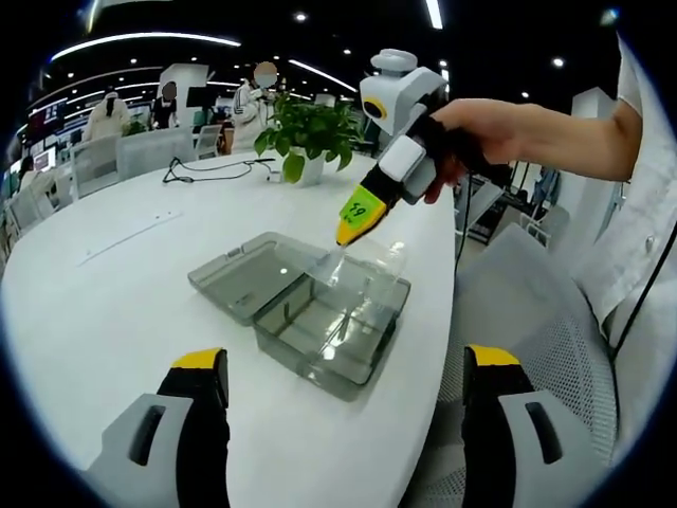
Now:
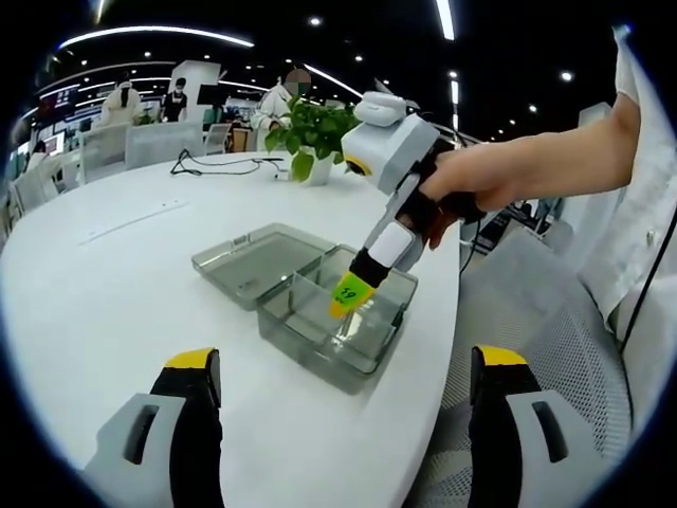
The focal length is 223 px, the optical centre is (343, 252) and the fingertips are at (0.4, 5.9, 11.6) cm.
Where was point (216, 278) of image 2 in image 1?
[212, 295]
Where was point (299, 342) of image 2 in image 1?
[295, 355]
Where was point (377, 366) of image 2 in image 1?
[371, 375]
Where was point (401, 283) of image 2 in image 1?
[394, 288]
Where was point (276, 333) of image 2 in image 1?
[273, 347]
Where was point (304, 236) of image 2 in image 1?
[296, 244]
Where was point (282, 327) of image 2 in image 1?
[278, 342]
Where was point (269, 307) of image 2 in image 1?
[263, 323]
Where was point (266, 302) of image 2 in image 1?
[261, 317]
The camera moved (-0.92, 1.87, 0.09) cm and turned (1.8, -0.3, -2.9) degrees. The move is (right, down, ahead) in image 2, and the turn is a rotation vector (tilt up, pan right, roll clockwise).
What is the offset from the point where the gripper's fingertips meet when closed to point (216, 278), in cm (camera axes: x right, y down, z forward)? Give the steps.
Same point in image 1: (212, 295)
Lens distortion: too large to triangulate
Depth by eye ≈ 20.6 cm
Right of the camera ≈ -13.3 cm
Down from the camera ≈ 2.7 cm
From the fingertips = (right, down, depth) - fingertips = (-13.3, 2.7, 20.6) - (0.4, 5.9, 11.6) = (-13.7, -3.2, 9.0) cm
Would closing now pinch that exact spot? no
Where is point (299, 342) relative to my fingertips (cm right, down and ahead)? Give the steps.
Same point in image 1: (295, 355)
Lens distortion: too large to triangulate
Depth by eye ≈ 16.1 cm
Right of the camera ≈ -3.4 cm
Down from the camera ≈ 7.0 cm
From the fingertips = (right, down, depth) - fingertips = (-3.4, 7.0, 16.1) - (0.4, 5.9, 11.6) = (-3.8, 1.1, 4.5) cm
Would closing now pinch that exact spot? no
